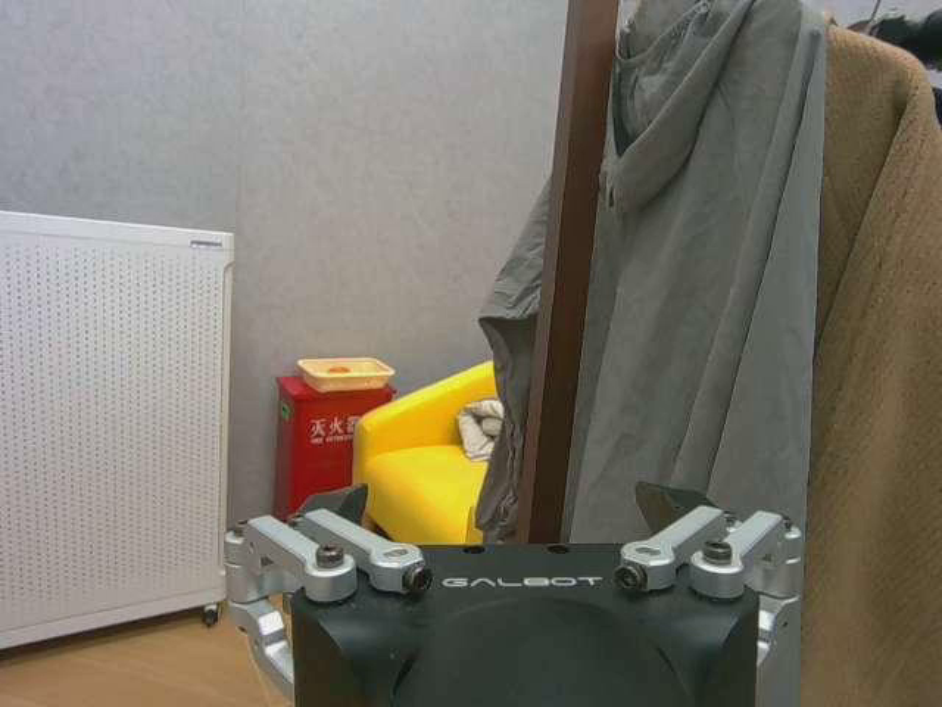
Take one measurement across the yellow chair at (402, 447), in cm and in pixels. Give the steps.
Actual size: about 36.7 cm
Endpoints: (356, 443), (464, 453)
Apparent size = sqrt((464 - 356)^2 + (453 - 443)^2) = 108 px
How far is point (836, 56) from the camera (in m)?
0.44
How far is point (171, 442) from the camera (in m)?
1.49
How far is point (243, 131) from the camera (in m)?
1.76
